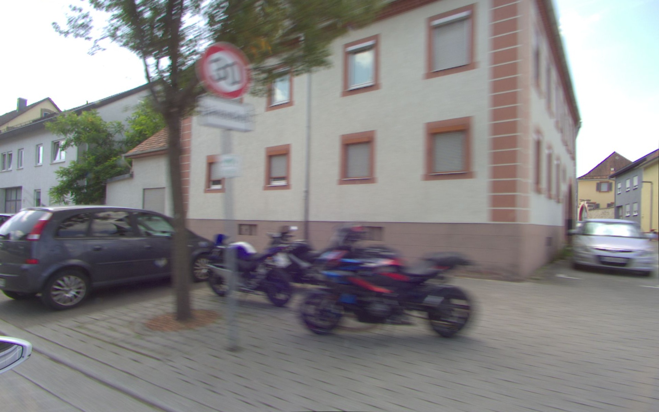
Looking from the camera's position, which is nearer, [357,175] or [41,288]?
[41,288]

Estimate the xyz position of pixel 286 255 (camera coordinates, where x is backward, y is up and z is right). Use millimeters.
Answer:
(-5468, -674, -703)

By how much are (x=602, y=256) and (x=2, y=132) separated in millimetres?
38734

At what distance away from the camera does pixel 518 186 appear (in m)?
7.59

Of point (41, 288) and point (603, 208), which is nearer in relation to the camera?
point (41, 288)

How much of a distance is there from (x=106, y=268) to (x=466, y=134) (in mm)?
8077

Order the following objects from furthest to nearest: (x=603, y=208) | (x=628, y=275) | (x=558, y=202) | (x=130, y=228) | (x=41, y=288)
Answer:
(x=603, y=208) → (x=558, y=202) → (x=628, y=275) → (x=130, y=228) → (x=41, y=288)

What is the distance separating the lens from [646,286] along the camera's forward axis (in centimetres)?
753

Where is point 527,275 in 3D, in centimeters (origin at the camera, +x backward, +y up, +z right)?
(-784, -141, 459)

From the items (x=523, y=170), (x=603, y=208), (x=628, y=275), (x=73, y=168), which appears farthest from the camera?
(x=603, y=208)

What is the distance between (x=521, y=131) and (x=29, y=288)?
956cm

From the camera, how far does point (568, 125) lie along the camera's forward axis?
16374mm

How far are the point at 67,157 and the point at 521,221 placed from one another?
24.3 metres

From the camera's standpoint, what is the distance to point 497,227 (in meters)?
7.81

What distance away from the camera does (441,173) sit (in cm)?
863

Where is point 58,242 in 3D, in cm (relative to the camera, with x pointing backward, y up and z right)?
(-526, -45, -423)

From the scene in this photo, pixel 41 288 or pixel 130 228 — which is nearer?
pixel 41 288

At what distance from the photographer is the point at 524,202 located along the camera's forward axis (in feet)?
24.8

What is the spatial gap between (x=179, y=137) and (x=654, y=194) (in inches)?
1493

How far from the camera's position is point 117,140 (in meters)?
21.4

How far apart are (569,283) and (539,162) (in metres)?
3.42

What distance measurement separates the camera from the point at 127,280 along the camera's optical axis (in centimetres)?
612

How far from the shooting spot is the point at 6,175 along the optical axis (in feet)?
84.7
